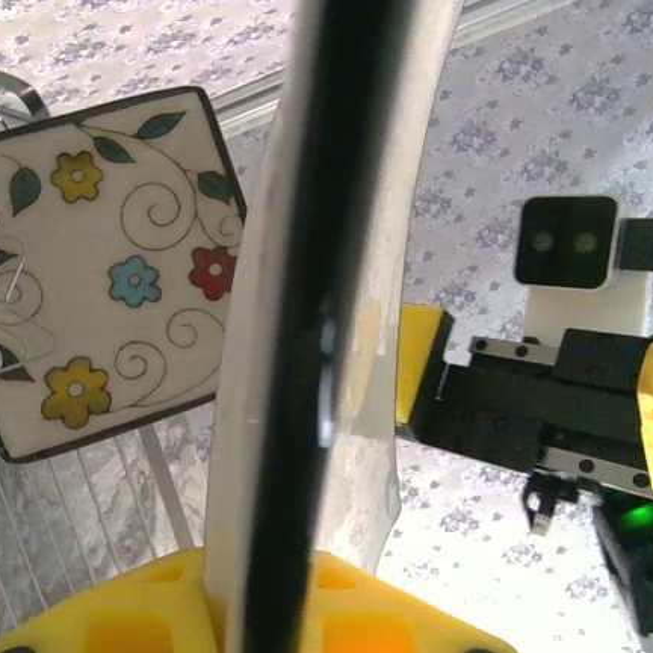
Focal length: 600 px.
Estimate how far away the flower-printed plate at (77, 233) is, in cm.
40.3
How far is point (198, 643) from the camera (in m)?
0.06
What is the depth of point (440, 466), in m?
0.76
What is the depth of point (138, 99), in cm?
39.9
